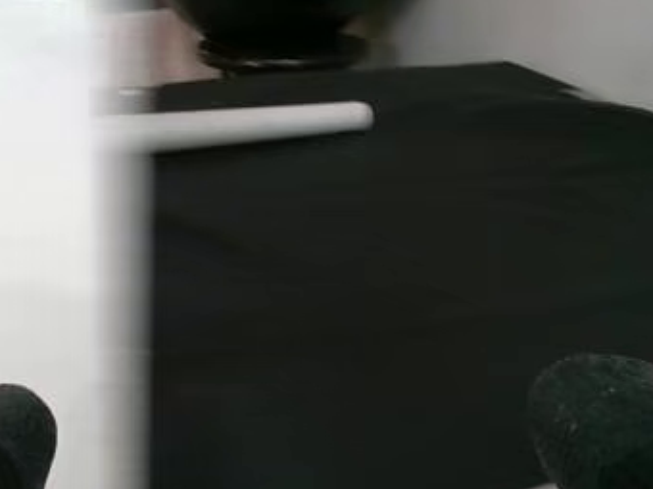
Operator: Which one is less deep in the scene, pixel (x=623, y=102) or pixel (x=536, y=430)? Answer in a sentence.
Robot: That's pixel (x=536, y=430).
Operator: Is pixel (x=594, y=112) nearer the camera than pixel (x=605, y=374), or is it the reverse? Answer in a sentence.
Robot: Pixel (x=605, y=374) is the nearer one.
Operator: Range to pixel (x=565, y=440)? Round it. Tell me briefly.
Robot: Maybe 0.09 meters.
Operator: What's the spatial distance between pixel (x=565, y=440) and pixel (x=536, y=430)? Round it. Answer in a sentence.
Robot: They're about 0.01 meters apart.
